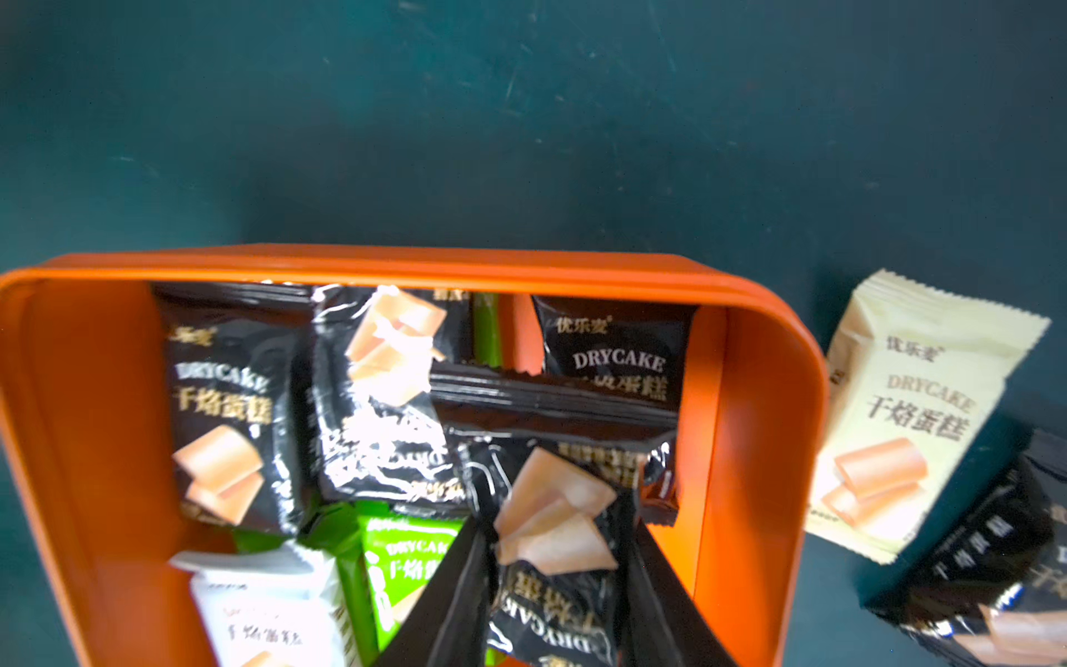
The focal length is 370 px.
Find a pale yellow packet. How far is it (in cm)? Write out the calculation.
Pixel: (924, 355)
Edges: (845, 546), (956, 295)
Size in pixels = sqrt((956 - 845)^2 + (546 - 295)^2) = 274 px
Physical size ≈ 8.4 cm
Depth = focal length * physical size / size in pixels = 370 * 8.4 / 274 = 11.3 cm
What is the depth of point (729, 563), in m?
0.119
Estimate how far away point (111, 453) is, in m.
0.103
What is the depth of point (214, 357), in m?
0.107
